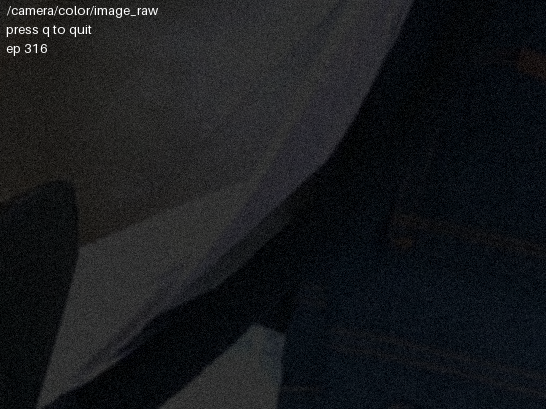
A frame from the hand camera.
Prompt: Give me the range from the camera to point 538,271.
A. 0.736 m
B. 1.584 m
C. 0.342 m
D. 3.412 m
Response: C

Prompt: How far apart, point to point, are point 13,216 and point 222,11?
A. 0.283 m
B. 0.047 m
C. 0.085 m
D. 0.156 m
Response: A

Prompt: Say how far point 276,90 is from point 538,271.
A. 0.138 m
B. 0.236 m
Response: A

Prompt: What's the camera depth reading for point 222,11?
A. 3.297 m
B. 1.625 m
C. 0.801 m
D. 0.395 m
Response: D

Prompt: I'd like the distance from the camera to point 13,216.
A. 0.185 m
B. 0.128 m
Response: B

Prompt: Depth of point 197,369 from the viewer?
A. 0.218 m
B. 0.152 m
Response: A

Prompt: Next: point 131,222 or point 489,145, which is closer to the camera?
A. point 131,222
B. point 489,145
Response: B

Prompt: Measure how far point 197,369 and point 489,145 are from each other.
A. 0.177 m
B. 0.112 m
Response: A

